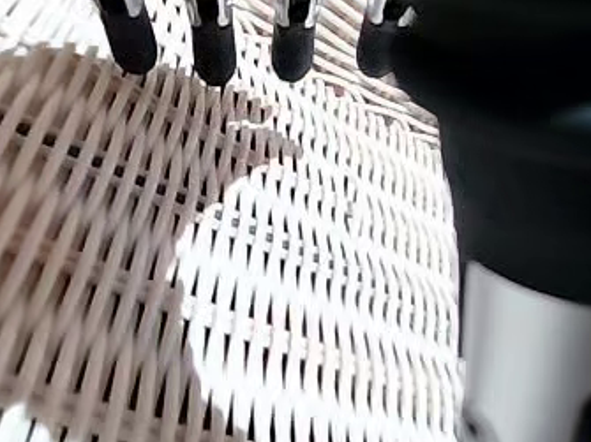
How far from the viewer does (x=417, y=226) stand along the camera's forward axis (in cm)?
20.9

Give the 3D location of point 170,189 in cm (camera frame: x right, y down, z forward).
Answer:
(-3.4, -0.9, 14.7)

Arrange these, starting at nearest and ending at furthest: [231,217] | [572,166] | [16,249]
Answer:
[572,166]
[16,249]
[231,217]

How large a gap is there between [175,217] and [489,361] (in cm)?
9.3

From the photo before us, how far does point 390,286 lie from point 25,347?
11.6 centimetres

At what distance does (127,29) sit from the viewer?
0.130 m

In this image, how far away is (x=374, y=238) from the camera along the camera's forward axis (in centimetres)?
19.1

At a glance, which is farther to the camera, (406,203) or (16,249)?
(406,203)

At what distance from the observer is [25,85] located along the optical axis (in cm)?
13.2

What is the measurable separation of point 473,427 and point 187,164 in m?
0.105

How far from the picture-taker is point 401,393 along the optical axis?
16.3 centimetres

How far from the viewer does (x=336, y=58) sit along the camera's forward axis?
0.711ft

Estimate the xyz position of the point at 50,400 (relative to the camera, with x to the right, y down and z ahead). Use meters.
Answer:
(-0.047, 0.035, 0.101)

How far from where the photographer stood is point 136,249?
13.1 centimetres

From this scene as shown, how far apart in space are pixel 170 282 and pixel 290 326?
0.120 ft

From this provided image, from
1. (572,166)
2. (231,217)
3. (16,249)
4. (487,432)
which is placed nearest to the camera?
(572,166)

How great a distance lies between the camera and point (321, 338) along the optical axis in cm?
15.6

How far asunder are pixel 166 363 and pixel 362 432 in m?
0.058

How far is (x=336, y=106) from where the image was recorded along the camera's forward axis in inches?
8.59

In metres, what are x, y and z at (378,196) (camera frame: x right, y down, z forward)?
(0.029, -0.009, 0.204)

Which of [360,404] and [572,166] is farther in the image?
[360,404]

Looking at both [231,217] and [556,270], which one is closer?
[556,270]
